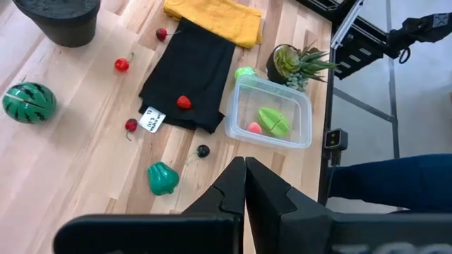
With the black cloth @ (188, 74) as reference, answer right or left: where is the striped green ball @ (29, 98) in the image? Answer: left
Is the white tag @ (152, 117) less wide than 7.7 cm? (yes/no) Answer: Yes.
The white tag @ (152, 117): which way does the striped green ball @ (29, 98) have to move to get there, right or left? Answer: right
